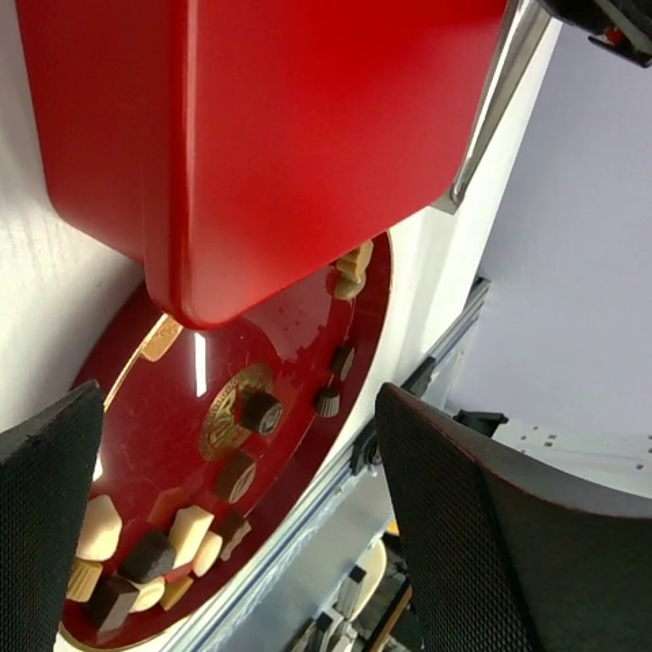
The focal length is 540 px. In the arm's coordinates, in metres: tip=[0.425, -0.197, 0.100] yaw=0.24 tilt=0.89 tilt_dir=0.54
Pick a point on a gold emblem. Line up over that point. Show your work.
Gold emblem: at (223, 435)
Where the gripper would land: (59, 288)
Offset right in the image ≈ 0.087 m
Offset up in the image ≈ -0.155 m
Image right, in the arm's axes = (cos(yaw), sin(yaw)) = (cos(0.24), sin(0.24)) = (0.971, 0.238)
Image up, in the arm's axes = (-sin(yaw), cos(yaw)) = (-0.238, 0.971)
Move = offset right * image right + offset up * image up = 0.087 * (0.971, 0.238) + (-0.155) * (-0.238, 0.971) = (0.121, -0.130) m
Goal = tip + move = (0.425, -0.197) + (0.121, -0.130) = (0.546, -0.327) m
Distance to move = sqrt(0.121^2 + (-0.130)^2) = 0.178 m
Lined up already (within 0.02 m)? 0.178 >= 0.02, so no
